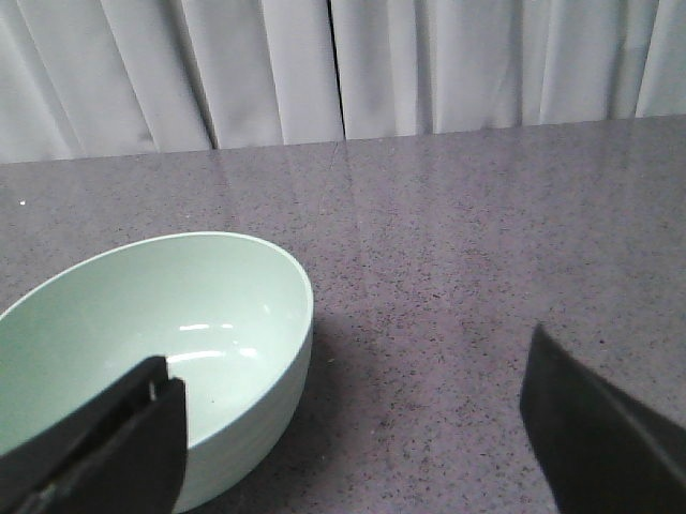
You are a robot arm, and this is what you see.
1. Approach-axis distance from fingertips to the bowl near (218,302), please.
The bowl near (218,302) is 0.260 m ahead.
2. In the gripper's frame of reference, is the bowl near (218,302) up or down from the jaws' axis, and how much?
The gripper should go 0.110 m down.
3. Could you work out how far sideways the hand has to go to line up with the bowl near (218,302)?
Maybe 0.097 m to the left.
